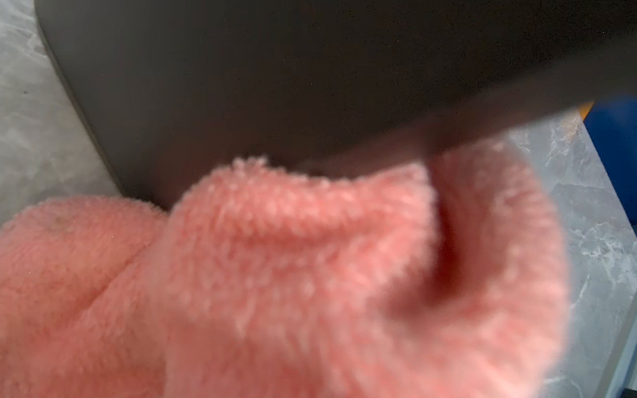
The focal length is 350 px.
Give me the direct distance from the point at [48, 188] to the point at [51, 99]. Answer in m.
0.029 m.
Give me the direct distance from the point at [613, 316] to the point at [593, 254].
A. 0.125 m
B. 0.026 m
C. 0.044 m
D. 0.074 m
C
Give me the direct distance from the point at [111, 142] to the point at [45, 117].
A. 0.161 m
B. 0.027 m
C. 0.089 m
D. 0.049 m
B
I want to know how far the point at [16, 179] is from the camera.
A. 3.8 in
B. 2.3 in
A
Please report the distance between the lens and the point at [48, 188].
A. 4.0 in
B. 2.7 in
A
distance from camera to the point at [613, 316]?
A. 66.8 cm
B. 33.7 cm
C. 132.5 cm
B
